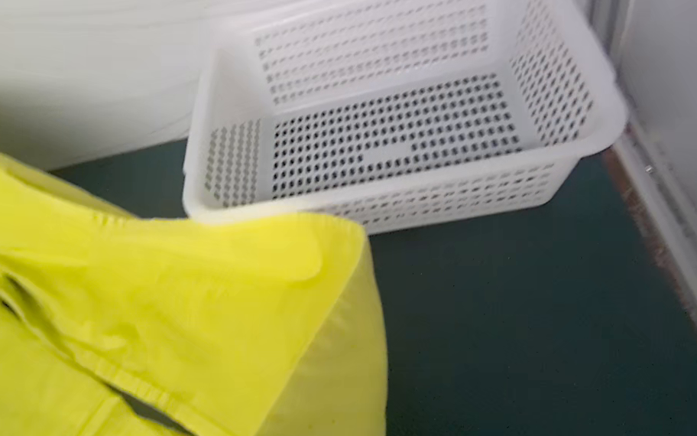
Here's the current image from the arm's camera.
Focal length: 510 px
<question>How far does the point at 617,131 sit from the point at 417,252 (centimeters)? Number only.</question>
<answer>18</answer>
<question>How far does the point at 108,352 sit from the point at 573,433 (centimeters)? Number only.</question>
<answer>39</answer>
<question>How far does the point at 605,161 sit from the point at 409,186 (centimeters)? Number only.</question>
<answer>22</answer>
<question>Is the point at 617,131 less than 20 cm away from where the picture was taken?</question>
<answer>no</answer>
<question>Find the depth of the point at 108,352. Give it in centimeters. Number only.</question>
<answer>46</answer>
<question>Estimate the camera's range to the point at 417,252. Give it in centimeters. Number only.</question>
<answer>49</answer>
